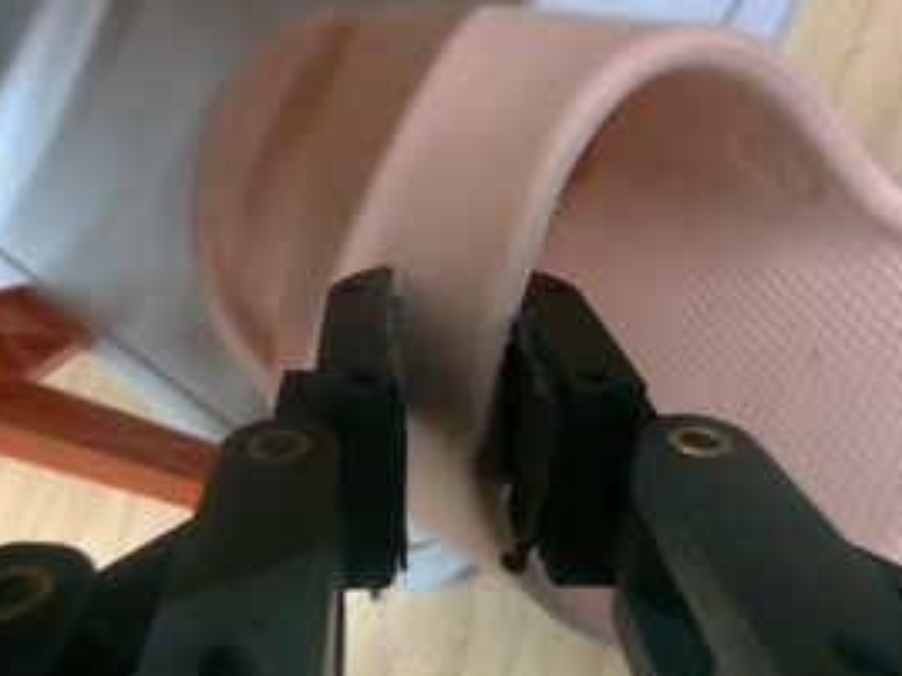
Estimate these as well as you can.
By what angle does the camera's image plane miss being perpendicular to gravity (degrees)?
About 20 deg.
